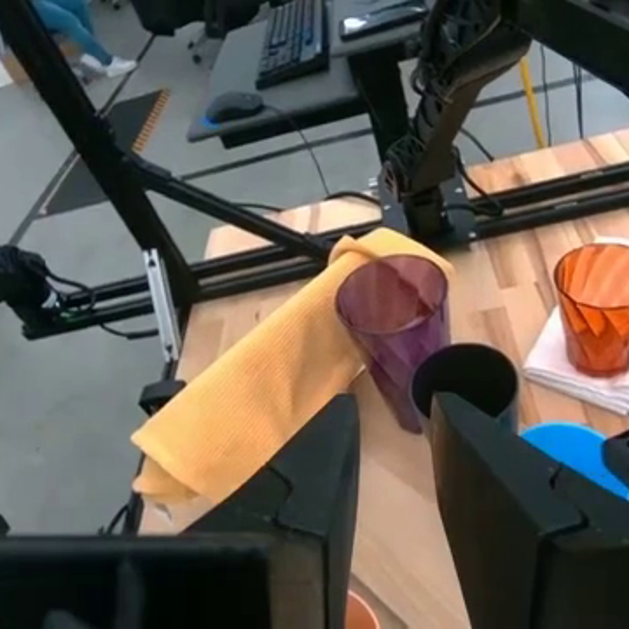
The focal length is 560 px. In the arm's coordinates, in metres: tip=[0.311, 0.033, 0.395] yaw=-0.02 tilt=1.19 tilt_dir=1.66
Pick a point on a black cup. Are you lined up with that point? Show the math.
Black cup: pixel (467, 369)
Spot straight below the gripper: below the picture
Offset right in the picture ≈ 0.015 m
Offset up in the picture ≈ 0.222 m
Picture right, in the arm's axes = (cos(yaw), sin(yaw)) = (cos(-0.02), sin(-0.02)) = (1.000, -0.020)
Picture up, in the arm's axes = (-sin(yaw), cos(yaw)) = (0.020, 1.000)
Move = offset right × picture right + offset up × picture up = 0.015 × (1.000, -0.020) + 0.222 × (0.020, 1.000) = (0.019, 0.222) m
Target = tip + move = (0.311, 0.033) + (0.019, 0.222) = (0.330, 0.255) m
Length of the move = √(0.019² + 0.222²) = 0.223 m
Lined up (within 0.02 m)? 0.223 ≥ 0.02, so no
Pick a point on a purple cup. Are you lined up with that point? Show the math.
Purple cup: pixel (393, 290)
Spot straight below the gripper: below the picture
Offset right in the picture ≈ -0.037 m
Offset up in the picture ≈ 0.327 m
Picture right, in the arm's axes = (cos(yaw), sin(yaw)) = (cos(-0.02), sin(-0.02)) = (1.000, -0.020)
Picture up, in the arm's axes = (-sin(yaw), cos(yaw)) = (0.020, 1.000)
Move = offset right × picture right + offset up × picture up = -0.037 × (1.000, -0.020) + 0.327 × (0.020, 1.000) = (-0.030, 0.328) m
Target = tip + move = (0.311, 0.033) + (-0.030, 0.328) = (0.281, 0.361) m
Length of the move = √((-0.030)² + 0.328²) = 0.329 m
Lined up (within 0.02 m)? 0.329 ≥ 0.02, so no
